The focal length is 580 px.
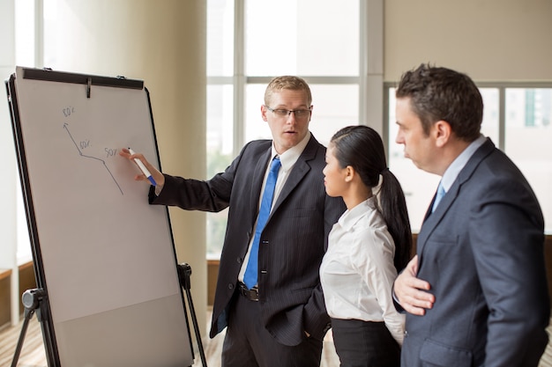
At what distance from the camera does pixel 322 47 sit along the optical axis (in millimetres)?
5516

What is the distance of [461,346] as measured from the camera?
1332mm

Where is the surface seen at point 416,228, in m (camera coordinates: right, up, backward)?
(1.33, -0.42, -5.52)

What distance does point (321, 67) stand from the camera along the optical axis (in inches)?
217

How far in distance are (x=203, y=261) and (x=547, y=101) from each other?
11.7 ft

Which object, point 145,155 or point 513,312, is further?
point 145,155

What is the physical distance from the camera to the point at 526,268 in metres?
1.19

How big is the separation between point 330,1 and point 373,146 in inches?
155

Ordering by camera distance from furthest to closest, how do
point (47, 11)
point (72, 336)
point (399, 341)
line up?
point (47, 11) > point (72, 336) > point (399, 341)

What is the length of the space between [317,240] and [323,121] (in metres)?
3.45

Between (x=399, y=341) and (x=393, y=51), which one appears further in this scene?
(x=393, y=51)

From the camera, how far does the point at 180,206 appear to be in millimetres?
2453

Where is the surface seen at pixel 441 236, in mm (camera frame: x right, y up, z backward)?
(386, -123, -1363)

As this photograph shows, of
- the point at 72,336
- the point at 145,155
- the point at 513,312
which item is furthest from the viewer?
the point at 145,155

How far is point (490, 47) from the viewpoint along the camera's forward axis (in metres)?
5.33

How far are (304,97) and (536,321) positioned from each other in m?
1.30

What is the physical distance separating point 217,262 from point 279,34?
225 centimetres

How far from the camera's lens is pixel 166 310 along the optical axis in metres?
2.42

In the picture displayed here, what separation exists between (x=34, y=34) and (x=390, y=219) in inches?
172

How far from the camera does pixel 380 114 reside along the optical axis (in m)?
5.41

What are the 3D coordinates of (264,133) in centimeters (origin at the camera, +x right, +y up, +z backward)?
(-11, 48, -558)

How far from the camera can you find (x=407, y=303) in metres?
1.47

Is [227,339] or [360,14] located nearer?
[227,339]
